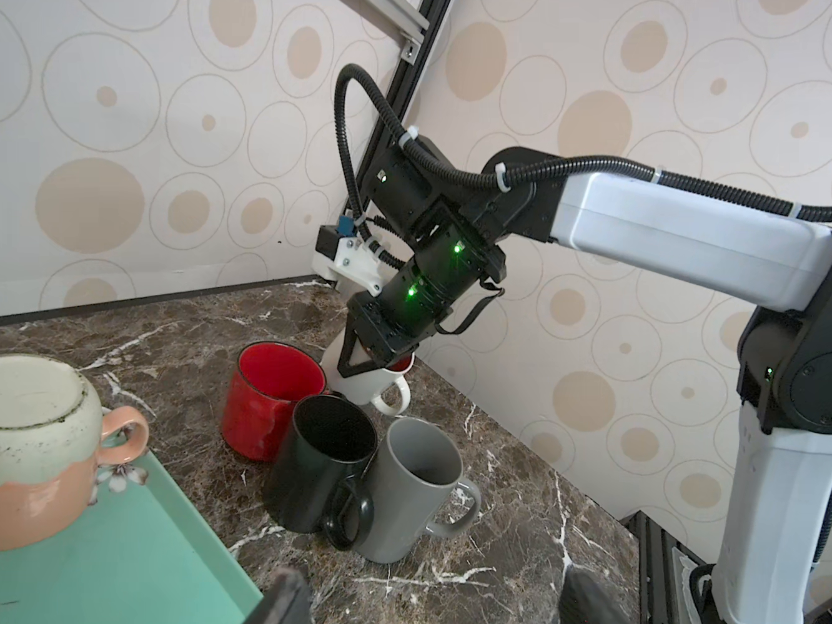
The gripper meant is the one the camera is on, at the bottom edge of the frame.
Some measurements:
Should the jaws be shifted right to match up with the red mug near (268, 398)? Write 1 for yes and 0 for no.
0
how far from the black mug near (319, 462) are the gripper tips right now
Answer in m. Tell me briefly.
Approximately 0.276 m.
the depth at the red mug near (268, 398) in m? Tell me briefly.
0.384 m or so.
